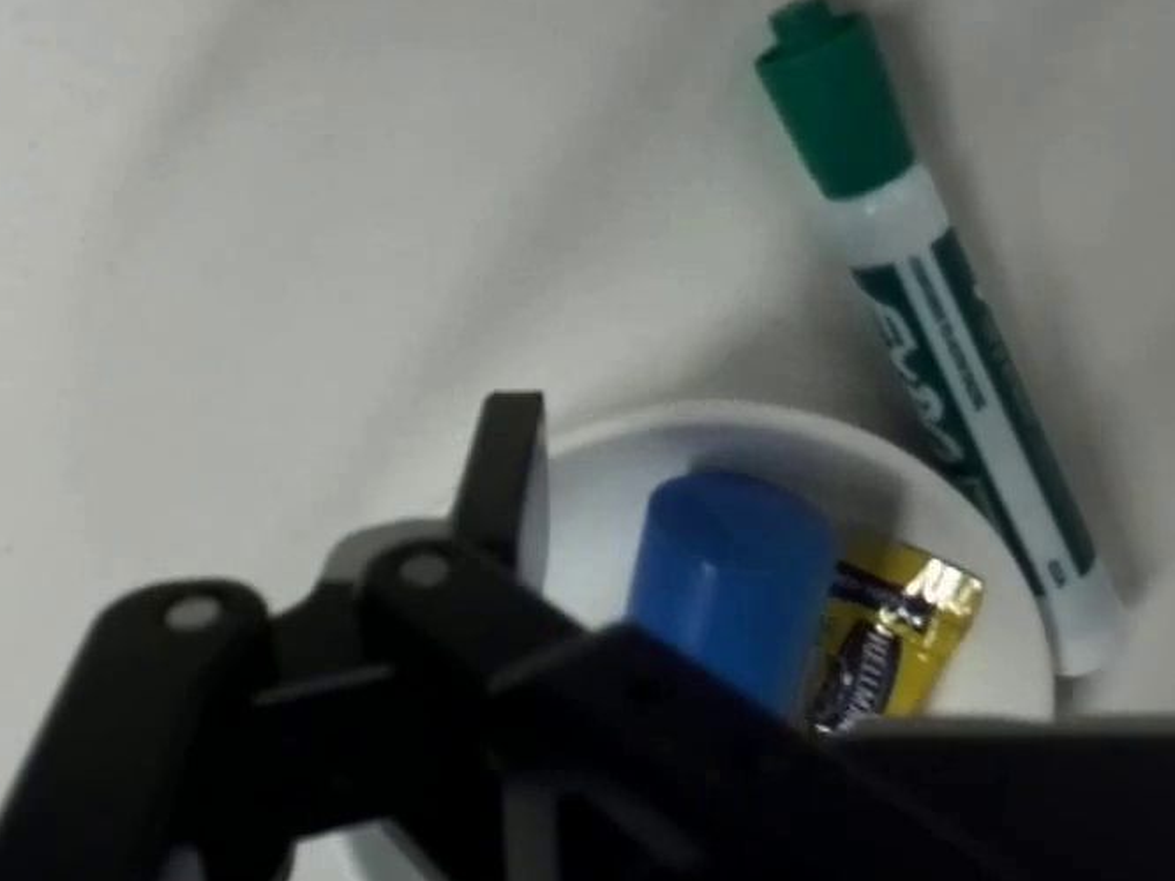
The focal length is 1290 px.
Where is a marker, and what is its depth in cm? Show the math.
Position in the image: (826, 78)
Endpoints: (891, 360), (993, 314)
Apparent size = sqrt((993 - 891)^2 + (360 - 314)^2) = 112 px
Actual size ≈ 1.7 cm
Distance = focal length * actual size / apparent size = 1290 * 1.7 / 112 = 19.6 cm
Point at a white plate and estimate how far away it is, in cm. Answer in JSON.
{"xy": [778, 444], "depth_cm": 20.0}
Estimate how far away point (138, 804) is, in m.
0.09
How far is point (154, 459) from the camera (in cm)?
20.9
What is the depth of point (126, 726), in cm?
9.5
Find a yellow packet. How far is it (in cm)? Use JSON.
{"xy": [904, 594], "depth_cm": 21.5}
